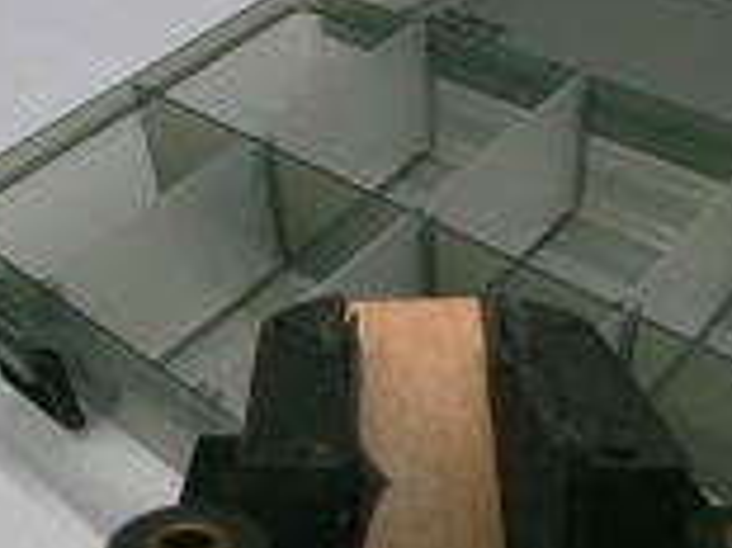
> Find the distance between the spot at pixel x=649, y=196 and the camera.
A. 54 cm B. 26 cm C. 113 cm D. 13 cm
B
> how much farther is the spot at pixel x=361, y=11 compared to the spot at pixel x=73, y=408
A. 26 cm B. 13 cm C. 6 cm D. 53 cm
C
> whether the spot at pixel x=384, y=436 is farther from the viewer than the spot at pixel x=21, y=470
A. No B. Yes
A
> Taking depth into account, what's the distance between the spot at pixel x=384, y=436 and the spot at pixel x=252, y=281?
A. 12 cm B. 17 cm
B
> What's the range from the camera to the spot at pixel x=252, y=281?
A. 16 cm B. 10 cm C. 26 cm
C
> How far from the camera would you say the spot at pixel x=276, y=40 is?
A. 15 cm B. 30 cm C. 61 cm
B
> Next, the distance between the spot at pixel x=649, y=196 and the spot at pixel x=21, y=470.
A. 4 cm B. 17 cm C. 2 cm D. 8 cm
B
